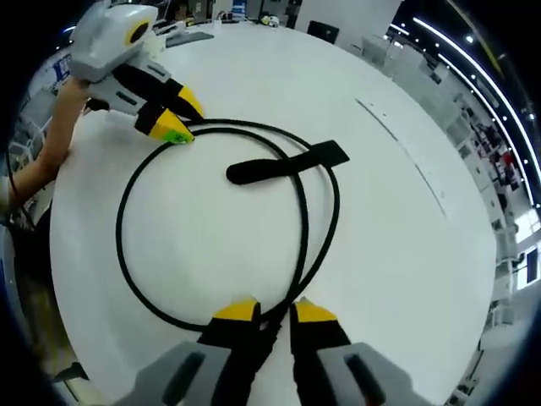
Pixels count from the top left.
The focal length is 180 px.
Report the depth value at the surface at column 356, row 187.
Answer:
183 mm
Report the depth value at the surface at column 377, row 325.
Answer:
127 mm
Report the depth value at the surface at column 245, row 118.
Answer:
196 mm
